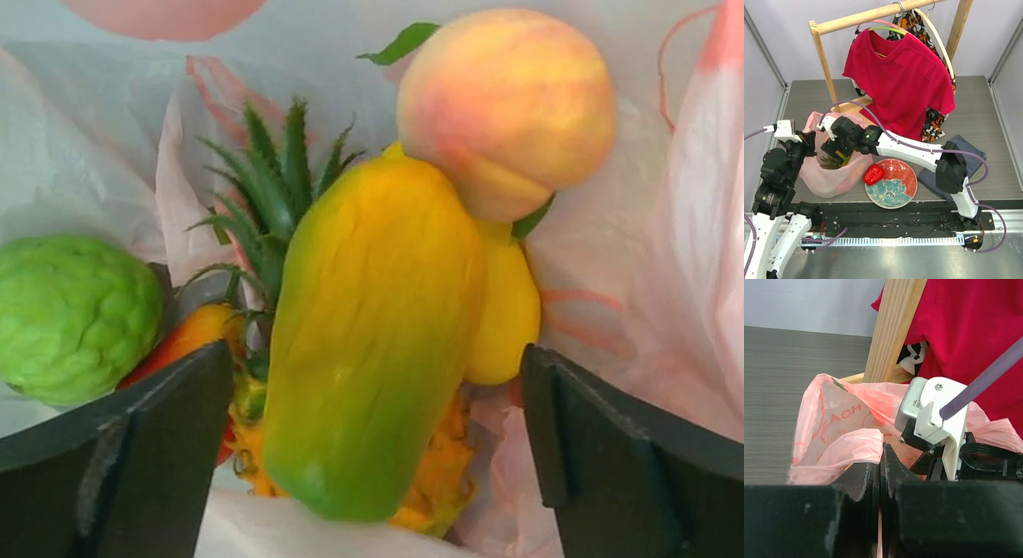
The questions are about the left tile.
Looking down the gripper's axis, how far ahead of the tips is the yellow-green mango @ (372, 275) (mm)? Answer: about 22 mm
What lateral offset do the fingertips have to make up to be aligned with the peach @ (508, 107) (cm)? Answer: right 3.9 cm
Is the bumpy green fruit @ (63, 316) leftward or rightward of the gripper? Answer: left
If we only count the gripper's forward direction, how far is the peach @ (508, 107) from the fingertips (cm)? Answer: about 7.2 cm
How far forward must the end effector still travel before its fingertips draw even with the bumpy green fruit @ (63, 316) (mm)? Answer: about 49 mm
